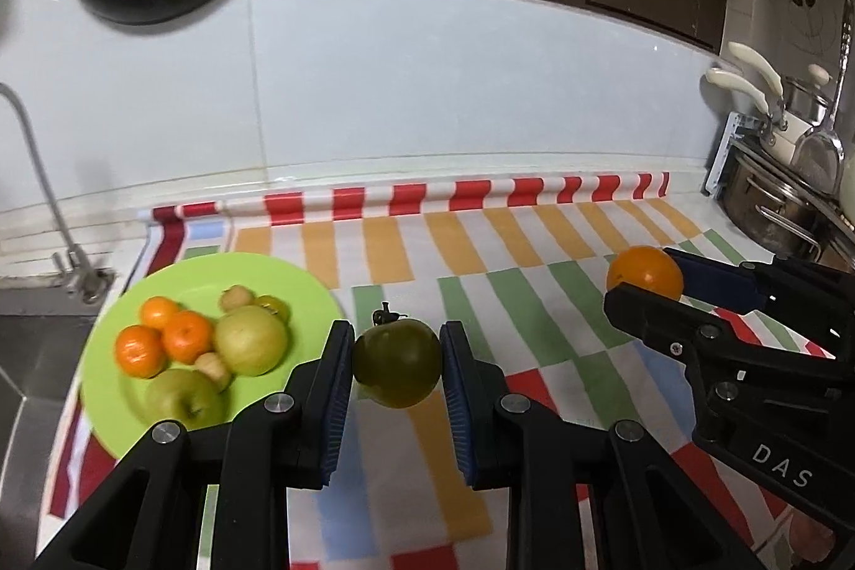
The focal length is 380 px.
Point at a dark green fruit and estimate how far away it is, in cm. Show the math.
Location: (399, 355)
Edges: (360, 336), (435, 384)
Size in pixels = √((435 - 360)² + (384 - 336)²) = 89 px
True size ≈ 2.7 cm
Distance from the camera = focal length × true size / size in pixels = 380 × 2.7 / 89 = 11.5 cm
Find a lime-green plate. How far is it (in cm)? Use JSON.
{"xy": [195, 282], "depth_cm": 31.5}
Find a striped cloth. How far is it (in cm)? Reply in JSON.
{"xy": [395, 540], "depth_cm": 16.5}
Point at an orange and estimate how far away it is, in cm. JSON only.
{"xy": [647, 268], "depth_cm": 12.9}
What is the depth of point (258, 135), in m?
0.374
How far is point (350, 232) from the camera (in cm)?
40.6
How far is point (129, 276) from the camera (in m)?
0.336
